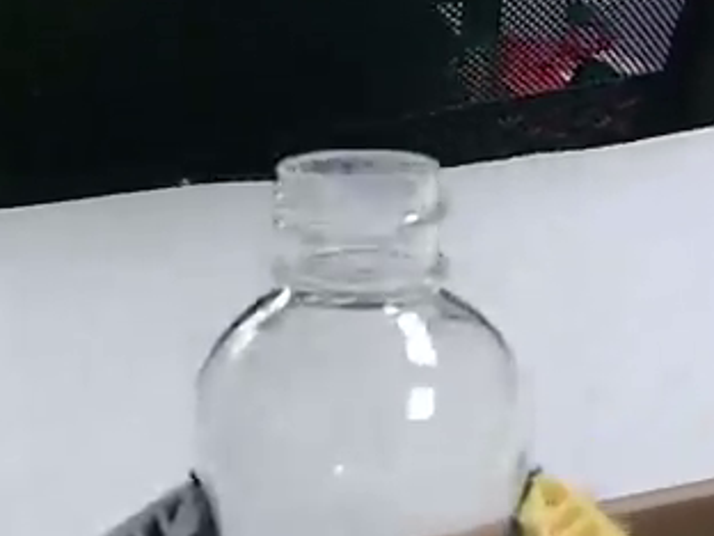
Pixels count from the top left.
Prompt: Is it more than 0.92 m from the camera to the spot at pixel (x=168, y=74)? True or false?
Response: false

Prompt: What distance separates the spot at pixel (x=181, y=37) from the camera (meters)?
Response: 0.539 m from the camera.

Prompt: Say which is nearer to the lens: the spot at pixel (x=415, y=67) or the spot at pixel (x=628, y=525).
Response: It's the spot at pixel (x=628, y=525).

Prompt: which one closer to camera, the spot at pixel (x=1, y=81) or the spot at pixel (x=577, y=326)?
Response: The nearer one is the spot at pixel (x=577, y=326).

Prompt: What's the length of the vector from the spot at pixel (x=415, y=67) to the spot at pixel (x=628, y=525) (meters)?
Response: About 0.434 m, straight-line.

